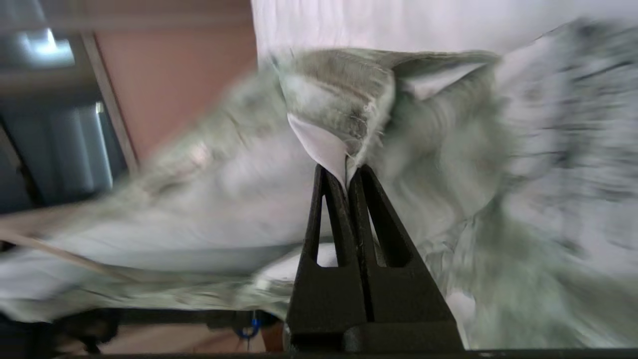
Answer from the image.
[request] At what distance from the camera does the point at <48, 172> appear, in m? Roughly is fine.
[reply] Its depth is about 1.42 metres.
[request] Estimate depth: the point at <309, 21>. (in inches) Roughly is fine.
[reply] Approximately 18 inches.
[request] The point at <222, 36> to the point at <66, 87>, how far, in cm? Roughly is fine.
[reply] Around 67 centimetres, point to point.
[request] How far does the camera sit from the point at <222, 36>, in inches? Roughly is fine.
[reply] About 55 inches.
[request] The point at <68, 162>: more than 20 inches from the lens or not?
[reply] Yep
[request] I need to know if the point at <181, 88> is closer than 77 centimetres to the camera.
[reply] Nope
